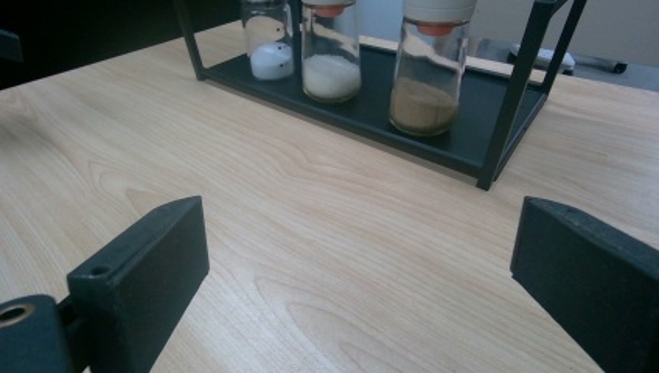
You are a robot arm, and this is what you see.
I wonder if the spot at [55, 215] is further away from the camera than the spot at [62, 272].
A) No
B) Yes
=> B
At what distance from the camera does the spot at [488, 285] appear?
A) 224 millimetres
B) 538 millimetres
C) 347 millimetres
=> A
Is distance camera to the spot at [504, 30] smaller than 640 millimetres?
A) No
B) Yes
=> A
